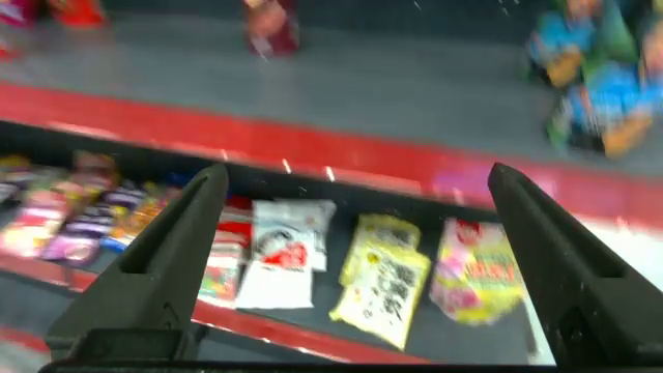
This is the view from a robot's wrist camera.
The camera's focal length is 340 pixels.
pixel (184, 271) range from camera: 0.09 m
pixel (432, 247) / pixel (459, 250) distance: 0.21 m
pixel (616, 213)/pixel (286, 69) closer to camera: pixel (616, 213)
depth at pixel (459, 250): 0.51 m
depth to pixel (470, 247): 0.51 m
